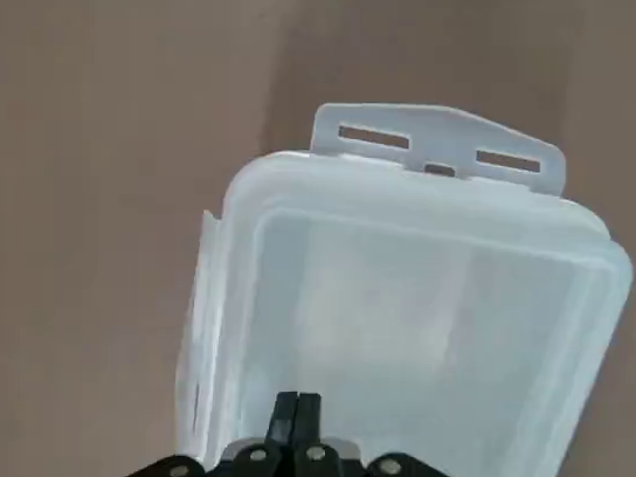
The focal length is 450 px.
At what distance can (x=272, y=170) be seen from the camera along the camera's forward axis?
0.513 ft

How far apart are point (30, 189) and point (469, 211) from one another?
25.5 cm

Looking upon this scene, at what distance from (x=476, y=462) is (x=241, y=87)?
25.0 cm

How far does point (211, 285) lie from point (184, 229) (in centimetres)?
12.6

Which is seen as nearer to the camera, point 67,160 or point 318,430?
point 318,430

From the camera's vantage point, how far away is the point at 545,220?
156 millimetres

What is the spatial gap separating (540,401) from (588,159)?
0.508 ft

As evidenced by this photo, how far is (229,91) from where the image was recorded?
10.28 inches

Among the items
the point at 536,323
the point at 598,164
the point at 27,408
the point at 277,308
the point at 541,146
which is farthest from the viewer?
the point at 27,408

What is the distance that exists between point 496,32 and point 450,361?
19.2 cm

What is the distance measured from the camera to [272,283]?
0.802ft

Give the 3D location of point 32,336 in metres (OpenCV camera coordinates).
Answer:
(-0.190, 0.065, 0.300)

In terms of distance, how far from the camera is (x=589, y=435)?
0.329 metres

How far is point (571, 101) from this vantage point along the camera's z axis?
264 mm

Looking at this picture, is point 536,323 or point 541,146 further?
point 536,323

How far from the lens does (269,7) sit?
0.819ft

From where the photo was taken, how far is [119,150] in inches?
10.59

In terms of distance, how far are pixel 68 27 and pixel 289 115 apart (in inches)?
5.03

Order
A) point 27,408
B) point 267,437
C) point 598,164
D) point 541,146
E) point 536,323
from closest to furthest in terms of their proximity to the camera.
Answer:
point 267,437, point 541,146, point 536,323, point 598,164, point 27,408

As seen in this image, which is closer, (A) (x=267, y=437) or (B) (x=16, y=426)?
(A) (x=267, y=437)

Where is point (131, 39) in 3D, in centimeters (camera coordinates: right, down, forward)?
(-10.2, -10.9, 25.3)

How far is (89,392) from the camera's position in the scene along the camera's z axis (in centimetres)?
31.3

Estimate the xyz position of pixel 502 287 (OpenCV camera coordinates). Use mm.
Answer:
(95, 25, 231)
